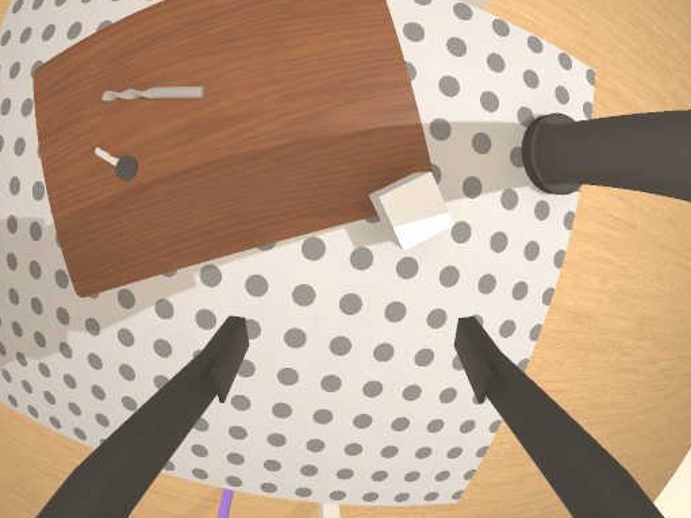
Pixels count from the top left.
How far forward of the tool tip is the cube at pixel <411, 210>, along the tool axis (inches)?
Roughly 6 inches.
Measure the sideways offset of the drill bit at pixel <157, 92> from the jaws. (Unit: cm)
18 centimeters left or so.
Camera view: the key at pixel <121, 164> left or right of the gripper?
For the key at pixel <121, 164>, it's left.
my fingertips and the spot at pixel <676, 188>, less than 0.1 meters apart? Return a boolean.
False
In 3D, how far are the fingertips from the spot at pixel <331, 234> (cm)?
Distance is 20 centimeters.
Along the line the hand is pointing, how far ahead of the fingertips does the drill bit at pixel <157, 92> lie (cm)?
The drill bit at pixel <157, 92>: 19 centimeters.
